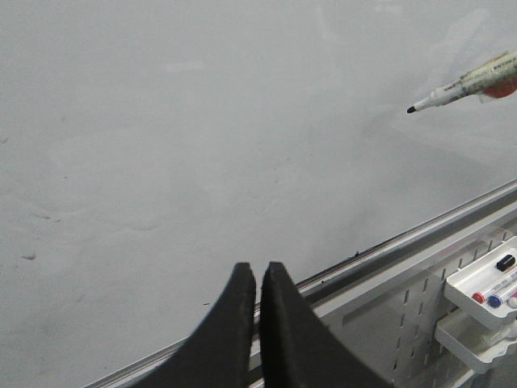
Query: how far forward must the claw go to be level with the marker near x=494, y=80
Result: Approx. 19.1 cm.
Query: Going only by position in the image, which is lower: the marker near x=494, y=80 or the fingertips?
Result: The fingertips.
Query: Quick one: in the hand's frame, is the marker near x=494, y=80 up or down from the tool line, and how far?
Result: Up by 3.7 cm.
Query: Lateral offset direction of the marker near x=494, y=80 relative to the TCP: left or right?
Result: Right.
